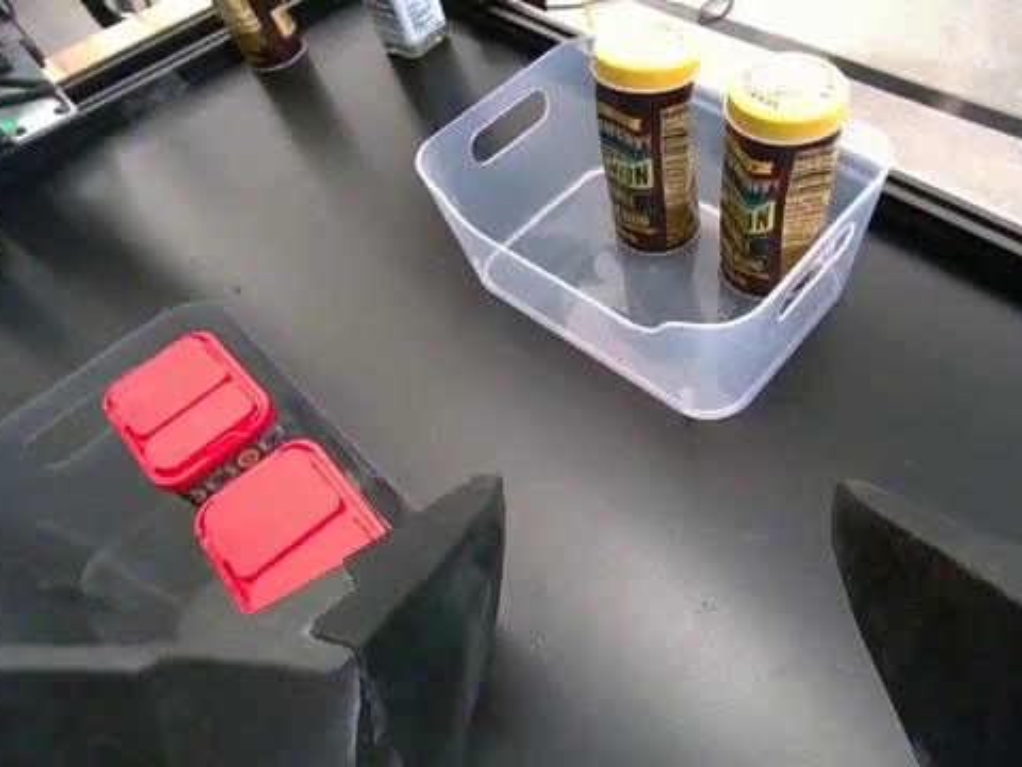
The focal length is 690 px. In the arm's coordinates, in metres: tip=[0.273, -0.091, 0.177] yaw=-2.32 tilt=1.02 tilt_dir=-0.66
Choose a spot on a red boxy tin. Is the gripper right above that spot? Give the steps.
Red boxy tin: pixel (288, 520)
Where the gripper would land: (708, 736)
Error right in the image ≈ -0.130 m
Error up in the image ≈ 0.050 m
Image right, in the arm's axes = (cos(yaw), sin(yaw)) = (cos(-2.32), sin(-2.32)) = (-0.681, -0.732)
Image up, in the arm's axes = (-sin(yaw), cos(yaw)) = (0.732, -0.681)
Move = error right · image right + error up · image up = -0.130 · (-0.681, -0.732) + 0.050 · (0.732, -0.681) = (0.125, 0.061) m
Target = tip + move = (0.273, -0.091) + (0.125, 0.061) = (0.398, -0.030) m
Length of the move = √(0.125² + 0.061²) = 0.139 m
Lined up (within 0.02 m)? 0.139 ≥ 0.02, so no
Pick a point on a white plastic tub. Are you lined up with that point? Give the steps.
White plastic tub: pixel (695, 341)
Where the gripper would land: (708, 736)
Error right in the image ≈ 0.009 m
Error up in the image ≈ 0.124 m
Image right, in the arm's axes = (cos(yaw), sin(yaw)) = (cos(-2.32), sin(-2.32)) = (-0.681, -0.732)
Image up, in the arm's axes = (-sin(yaw), cos(yaw)) = (0.732, -0.681)
Move = error right · image right + error up · image up = 0.009 · (-0.681, -0.732) + 0.124 · (0.732, -0.681) = (0.085, -0.091) m
Target = tip + move = (0.273, -0.091) + (0.085, -0.091) = (0.358, -0.182) m
Length of the move = √(0.085² + (-0.091)²) = 0.125 m
Lined up (within 0.02 m)? 0.125 ≥ 0.02, so no
